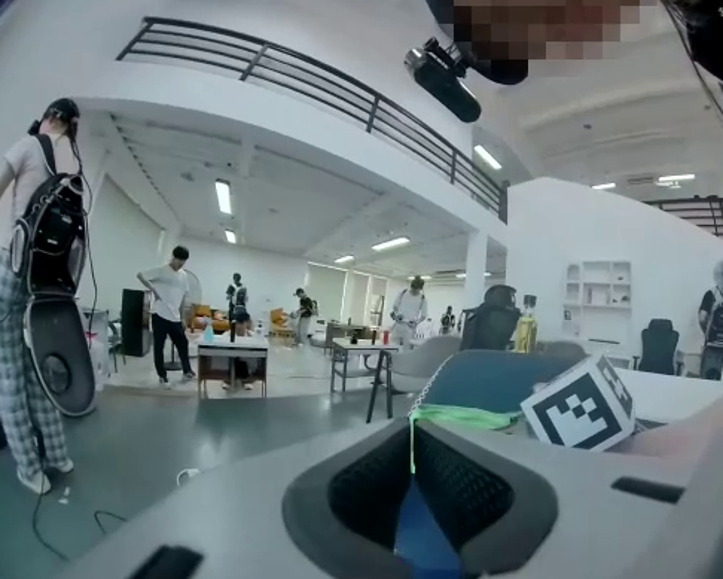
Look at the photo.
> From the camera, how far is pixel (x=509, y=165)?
4.47 metres from the camera.
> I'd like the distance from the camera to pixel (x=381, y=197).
The depth is 3.15 metres.
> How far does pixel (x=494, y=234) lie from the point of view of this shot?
The camera is 3.38 metres from pixel (x=494, y=234).
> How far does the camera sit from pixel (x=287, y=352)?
Around 4.81 metres.
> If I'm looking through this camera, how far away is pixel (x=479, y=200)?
Maybe 3.65 metres.
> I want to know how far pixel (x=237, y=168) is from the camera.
2.85 metres or so.
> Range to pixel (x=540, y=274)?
Its depth is about 2.86 metres.
